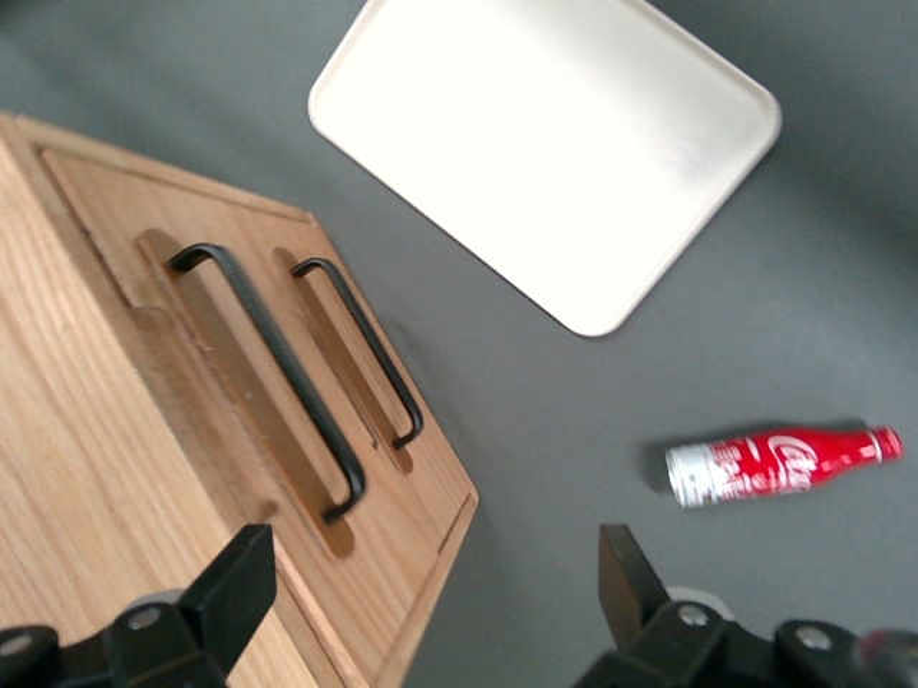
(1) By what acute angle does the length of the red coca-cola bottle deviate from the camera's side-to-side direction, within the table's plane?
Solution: 12°
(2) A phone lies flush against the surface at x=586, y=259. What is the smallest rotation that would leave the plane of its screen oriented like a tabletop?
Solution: 0°
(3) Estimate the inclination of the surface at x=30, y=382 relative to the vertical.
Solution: 88°
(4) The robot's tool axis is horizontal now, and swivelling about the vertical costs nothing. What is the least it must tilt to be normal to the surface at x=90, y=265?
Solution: 1°
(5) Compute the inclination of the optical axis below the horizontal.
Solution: 78°
